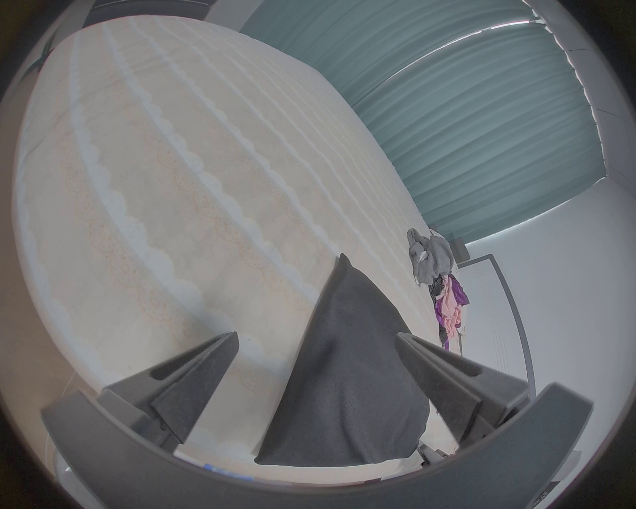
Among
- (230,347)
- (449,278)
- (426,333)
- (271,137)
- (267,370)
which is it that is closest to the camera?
(230,347)

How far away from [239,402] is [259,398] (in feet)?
0.05

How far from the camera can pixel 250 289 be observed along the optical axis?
0.424 ft

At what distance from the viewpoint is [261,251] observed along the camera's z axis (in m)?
0.15

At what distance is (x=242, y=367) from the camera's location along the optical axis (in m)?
0.10

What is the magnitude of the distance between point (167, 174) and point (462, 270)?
180.2 centimetres

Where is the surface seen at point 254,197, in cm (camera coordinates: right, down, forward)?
(-6.3, -5.7, 16.1)

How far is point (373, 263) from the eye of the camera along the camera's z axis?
290 millimetres

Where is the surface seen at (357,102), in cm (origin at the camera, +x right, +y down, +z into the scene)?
(33.7, -127.3, 112.3)

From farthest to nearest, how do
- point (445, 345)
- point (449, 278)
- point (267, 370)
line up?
point (449, 278) → point (445, 345) → point (267, 370)

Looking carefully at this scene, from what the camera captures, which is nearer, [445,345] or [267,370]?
[267,370]

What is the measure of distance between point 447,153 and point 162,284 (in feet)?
5.76

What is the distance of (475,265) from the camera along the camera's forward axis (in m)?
1.16

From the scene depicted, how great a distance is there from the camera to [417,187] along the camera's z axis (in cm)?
137.0

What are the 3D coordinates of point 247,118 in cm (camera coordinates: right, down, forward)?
(-9.6, -19.0, 18.9)

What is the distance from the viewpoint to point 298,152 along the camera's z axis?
24.4 centimetres

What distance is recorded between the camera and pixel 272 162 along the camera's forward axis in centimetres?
19.6

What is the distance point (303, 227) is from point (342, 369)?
0.506ft

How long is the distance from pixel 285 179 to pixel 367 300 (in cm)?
18.3

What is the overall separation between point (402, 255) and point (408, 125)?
4.414 ft

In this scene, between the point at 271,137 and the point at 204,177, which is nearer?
the point at 204,177

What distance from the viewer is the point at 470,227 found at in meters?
1.33

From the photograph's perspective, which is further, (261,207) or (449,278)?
(449,278)
